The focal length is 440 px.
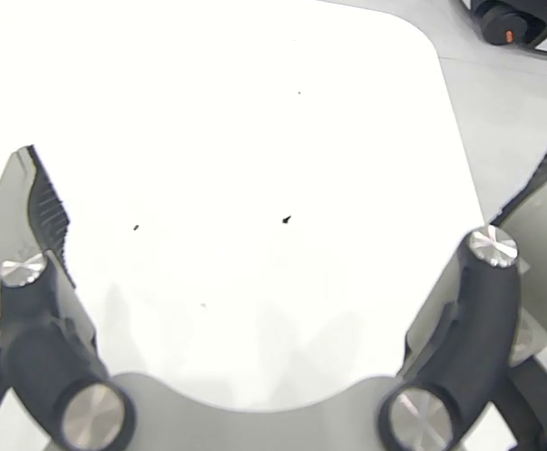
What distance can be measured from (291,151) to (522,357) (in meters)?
0.23

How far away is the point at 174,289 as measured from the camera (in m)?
0.25

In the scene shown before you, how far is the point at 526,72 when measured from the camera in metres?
1.36

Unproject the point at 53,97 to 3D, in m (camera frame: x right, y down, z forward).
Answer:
(-0.159, -0.088, 0.293)

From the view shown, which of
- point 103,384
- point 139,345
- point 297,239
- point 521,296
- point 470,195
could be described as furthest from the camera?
point 470,195

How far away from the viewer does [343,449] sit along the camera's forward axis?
0.06 metres

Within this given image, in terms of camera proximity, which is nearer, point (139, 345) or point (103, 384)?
point (103, 384)

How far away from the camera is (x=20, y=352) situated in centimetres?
7.6

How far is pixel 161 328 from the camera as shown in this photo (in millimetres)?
244

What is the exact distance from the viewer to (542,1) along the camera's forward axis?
1172 millimetres

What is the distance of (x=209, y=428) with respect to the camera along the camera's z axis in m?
0.07

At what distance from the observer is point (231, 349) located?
246mm

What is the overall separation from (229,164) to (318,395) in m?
0.14

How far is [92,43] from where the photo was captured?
320mm

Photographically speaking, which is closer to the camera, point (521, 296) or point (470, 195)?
point (521, 296)

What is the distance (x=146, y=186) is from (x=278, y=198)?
84mm

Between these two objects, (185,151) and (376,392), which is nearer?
(376,392)

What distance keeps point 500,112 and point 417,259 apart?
1.18 meters

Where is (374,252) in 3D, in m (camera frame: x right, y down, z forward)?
(0.060, 0.018, 0.284)

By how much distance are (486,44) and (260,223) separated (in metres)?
1.45

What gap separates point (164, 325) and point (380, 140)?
0.20 meters

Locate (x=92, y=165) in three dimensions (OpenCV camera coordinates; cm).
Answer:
(-11.9, -3.7, 27.6)

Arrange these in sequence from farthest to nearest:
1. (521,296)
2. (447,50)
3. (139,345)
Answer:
(447,50) → (139,345) → (521,296)
